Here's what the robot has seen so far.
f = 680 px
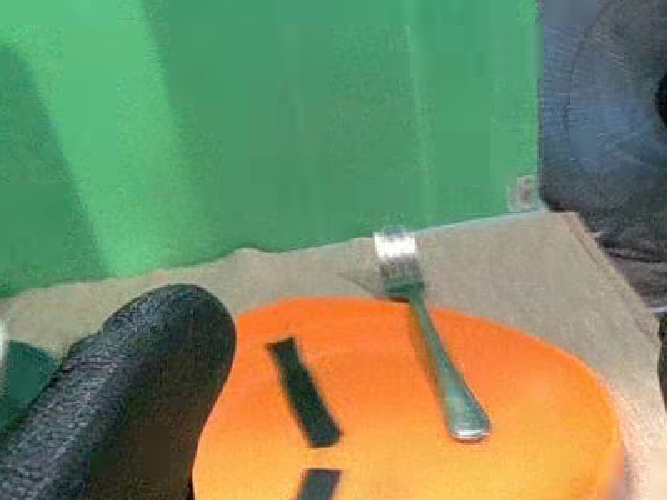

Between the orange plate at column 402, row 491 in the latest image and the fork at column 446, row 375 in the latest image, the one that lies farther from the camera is the fork.
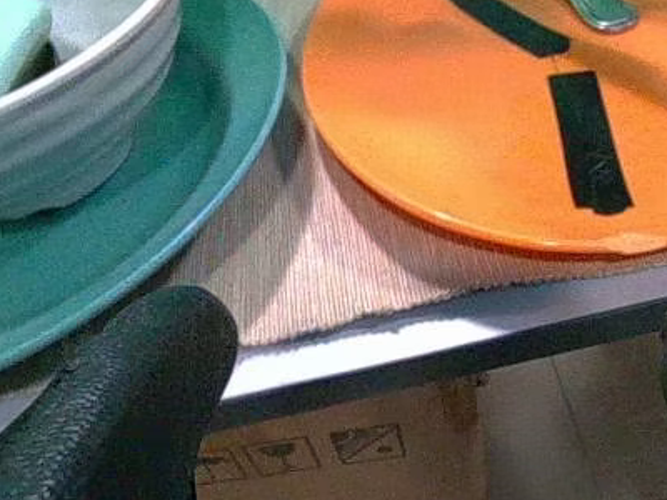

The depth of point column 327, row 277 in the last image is 0.216 m.
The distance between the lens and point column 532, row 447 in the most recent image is 0.796 m.
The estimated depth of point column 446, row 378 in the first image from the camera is 0.323 m.
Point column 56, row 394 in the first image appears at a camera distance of 0.070 m.
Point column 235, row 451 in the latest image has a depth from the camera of 0.488 m.
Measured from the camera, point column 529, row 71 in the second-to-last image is 0.448 m away.
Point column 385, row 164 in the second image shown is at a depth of 0.217 m.
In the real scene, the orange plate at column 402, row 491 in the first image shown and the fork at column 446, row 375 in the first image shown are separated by 0.071 m, point to point.
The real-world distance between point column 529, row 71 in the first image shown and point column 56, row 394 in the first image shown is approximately 0.432 m.
